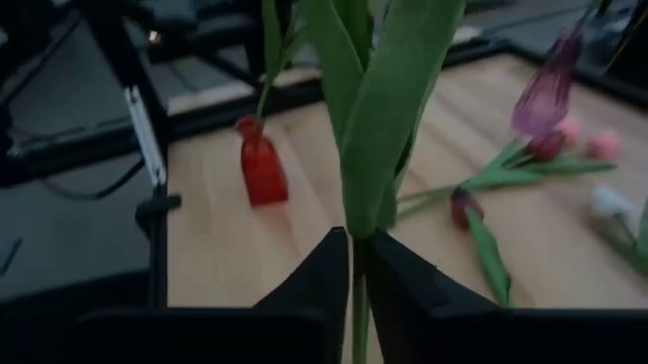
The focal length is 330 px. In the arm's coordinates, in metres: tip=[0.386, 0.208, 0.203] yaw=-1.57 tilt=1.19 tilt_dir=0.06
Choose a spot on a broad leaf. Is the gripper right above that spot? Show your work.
Broad leaf: pixel (380, 131)
Going straight down, the gripper lands at: (359, 238)
Offset right in the picture ≈ 0.010 m
Offset up in the picture ≈ 0.019 m
Picture right, in the arm's axes = (cos(yaw), sin(yaw)) = (cos(-1.57), sin(-1.57)) = (0.001, -1.000)
Picture up, in the arm's axes = (-sin(yaw), cos(yaw)) = (1.000, 0.001)
Move = offset right × picture right + offset up × picture up = 0.010 × (0.001, -1.000) + 0.019 × (1.000, 0.001) = (0.019, -0.010) m
Goal = tip + move = (0.386, 0.208) + (0.019, -0.010) = (0.405, 0.198) m
Length of the move = √(0.019² + (-0.010)²) = 0.021 m
Lined up (within 0.02 m)? 0.021 ≥ 0.02, so no
